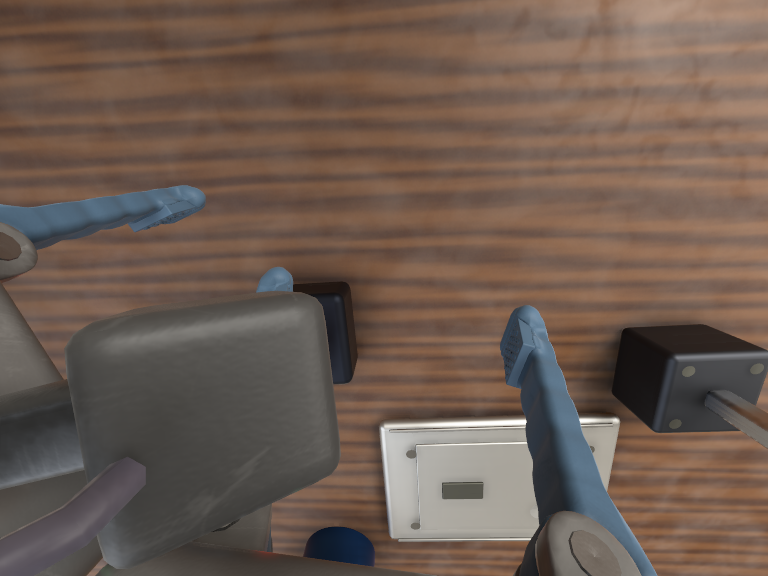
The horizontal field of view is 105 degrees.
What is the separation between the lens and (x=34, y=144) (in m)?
0.27

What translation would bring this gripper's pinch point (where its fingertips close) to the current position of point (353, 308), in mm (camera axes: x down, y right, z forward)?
(8, -41, 126)

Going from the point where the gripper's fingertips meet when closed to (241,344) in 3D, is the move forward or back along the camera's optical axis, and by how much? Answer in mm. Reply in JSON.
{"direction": "back", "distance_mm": 145}

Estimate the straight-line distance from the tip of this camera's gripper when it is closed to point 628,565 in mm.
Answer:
130

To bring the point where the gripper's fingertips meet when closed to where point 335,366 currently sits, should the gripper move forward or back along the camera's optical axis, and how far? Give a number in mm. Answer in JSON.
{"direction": "forward", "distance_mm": 90}

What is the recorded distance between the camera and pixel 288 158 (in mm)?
264

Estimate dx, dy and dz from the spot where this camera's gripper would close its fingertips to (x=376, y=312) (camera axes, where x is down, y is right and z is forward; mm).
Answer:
(12, -17, 127)

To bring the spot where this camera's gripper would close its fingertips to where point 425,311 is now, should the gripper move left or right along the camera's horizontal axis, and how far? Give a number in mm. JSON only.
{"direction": "right", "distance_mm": 33}

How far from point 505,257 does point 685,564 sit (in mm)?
493

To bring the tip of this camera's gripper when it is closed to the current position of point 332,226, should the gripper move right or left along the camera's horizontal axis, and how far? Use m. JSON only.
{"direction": "left", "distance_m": 0.058}

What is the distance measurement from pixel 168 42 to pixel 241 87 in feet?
0.21

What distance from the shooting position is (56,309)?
1.040 ft

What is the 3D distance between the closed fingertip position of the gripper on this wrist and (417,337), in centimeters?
14.1

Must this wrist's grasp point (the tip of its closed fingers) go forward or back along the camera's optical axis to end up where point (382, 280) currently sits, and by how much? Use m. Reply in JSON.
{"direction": "forward", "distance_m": 0.117}

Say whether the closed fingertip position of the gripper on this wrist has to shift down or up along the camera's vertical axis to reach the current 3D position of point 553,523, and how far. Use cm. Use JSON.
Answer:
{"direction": "down", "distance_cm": 3.9}

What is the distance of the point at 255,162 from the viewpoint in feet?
0.87

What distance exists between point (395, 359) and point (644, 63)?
0.33 m

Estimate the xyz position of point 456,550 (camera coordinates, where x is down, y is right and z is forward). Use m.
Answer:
(0.353, 0.097, 0.398)

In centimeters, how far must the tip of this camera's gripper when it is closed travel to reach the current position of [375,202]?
13.3

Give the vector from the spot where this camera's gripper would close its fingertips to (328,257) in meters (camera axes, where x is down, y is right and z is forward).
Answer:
(-0.042, -0.063, 0.112)
